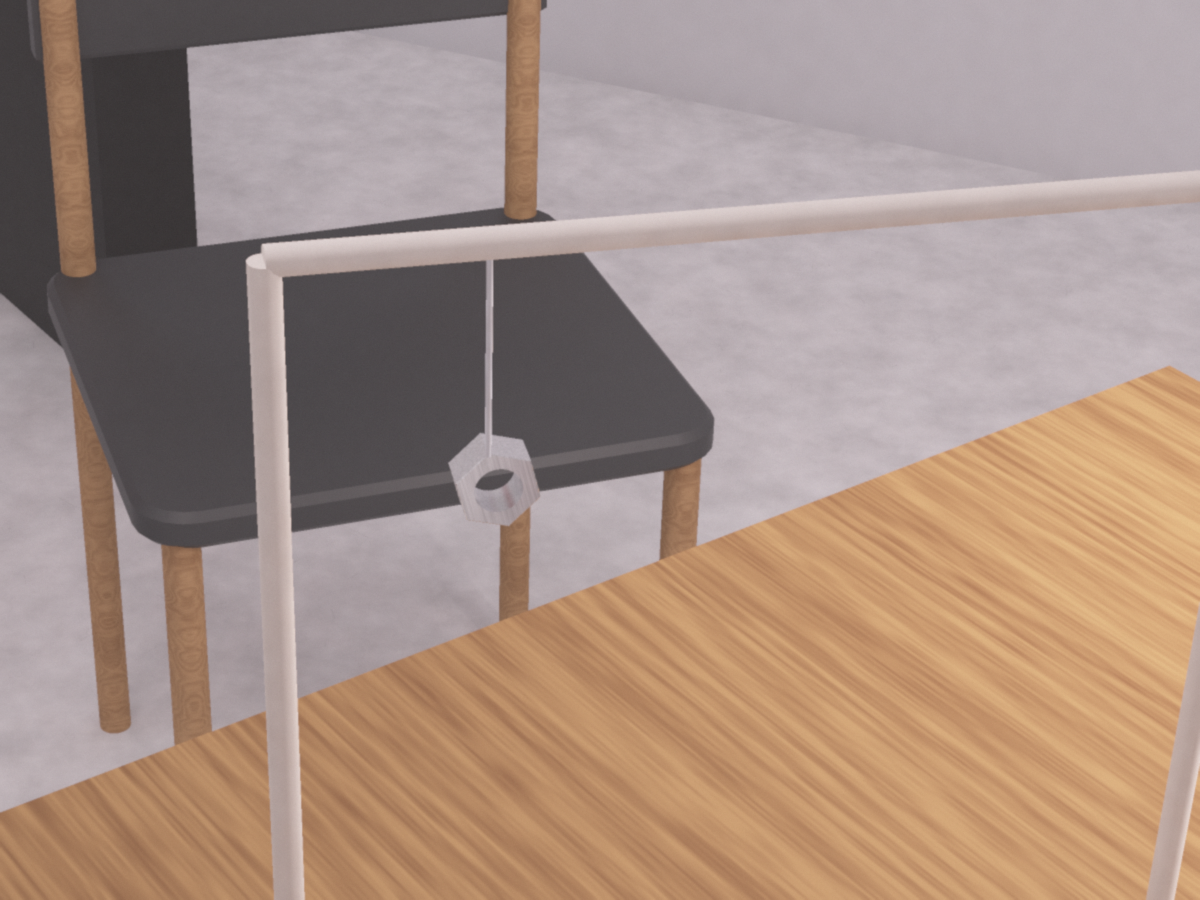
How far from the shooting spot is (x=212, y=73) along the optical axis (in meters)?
3.639

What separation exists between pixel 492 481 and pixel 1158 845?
90.4 cm

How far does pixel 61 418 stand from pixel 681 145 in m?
1.049

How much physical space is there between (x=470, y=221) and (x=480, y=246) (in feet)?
4.615

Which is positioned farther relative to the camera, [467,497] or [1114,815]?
[1114,815]

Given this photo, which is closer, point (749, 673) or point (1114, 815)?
point (1114, 815)

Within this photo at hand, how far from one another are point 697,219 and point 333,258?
0.115 meters

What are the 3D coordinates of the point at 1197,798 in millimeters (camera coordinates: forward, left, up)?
(1203, -281, -164)

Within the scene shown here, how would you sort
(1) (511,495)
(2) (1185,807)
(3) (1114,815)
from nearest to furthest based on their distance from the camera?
(1) (511,495), (2) (1185,807), (3) (1114,815)

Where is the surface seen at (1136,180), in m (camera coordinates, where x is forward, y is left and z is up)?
(0.834, -0.175, 0.088)

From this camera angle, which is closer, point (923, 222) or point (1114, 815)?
point (923, 222)

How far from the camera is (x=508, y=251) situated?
78.7 cm

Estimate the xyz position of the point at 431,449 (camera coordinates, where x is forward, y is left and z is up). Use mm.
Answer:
(1852, 122, 0)

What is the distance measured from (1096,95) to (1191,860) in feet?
7.575

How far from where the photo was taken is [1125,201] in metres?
0.833

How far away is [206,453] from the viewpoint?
1.837 metres

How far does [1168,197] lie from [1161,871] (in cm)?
29.6

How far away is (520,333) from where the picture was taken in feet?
6.595

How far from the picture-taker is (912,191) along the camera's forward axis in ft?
11.044

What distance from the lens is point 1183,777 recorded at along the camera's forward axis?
972 millimetres

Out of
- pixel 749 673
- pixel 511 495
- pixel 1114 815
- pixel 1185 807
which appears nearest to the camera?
pixel 511 495

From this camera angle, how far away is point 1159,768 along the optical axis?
1.222 m

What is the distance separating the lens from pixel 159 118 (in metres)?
2.703
